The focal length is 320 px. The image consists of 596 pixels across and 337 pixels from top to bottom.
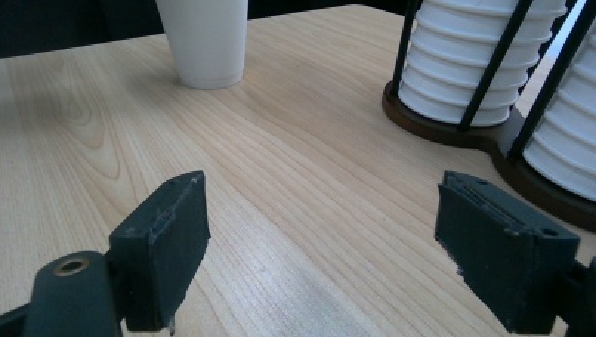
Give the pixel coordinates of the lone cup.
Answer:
(204,30)

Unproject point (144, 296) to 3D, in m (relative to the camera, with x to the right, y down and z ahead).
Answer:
(-0.031, 0.026, 0.064)

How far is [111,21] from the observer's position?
3.252 feet

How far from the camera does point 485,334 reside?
0.130m

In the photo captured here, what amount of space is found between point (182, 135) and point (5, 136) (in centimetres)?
12.2

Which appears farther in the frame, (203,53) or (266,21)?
(266,21)

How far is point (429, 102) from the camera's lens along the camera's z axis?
235 mm

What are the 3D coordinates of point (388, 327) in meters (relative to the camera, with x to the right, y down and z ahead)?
(0.037, 0.065, 0.130)

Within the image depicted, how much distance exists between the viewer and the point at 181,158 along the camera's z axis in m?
0.209

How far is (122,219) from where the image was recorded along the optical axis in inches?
6.56

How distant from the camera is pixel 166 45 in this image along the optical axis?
37.5 centimetres

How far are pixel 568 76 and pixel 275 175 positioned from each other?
170 mm

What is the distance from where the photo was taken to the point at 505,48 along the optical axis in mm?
189

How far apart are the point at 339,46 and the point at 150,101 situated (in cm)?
23.5

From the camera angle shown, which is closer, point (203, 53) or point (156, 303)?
point (156, 303)

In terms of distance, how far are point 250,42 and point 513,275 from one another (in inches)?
15.21

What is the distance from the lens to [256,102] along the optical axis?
274 mm
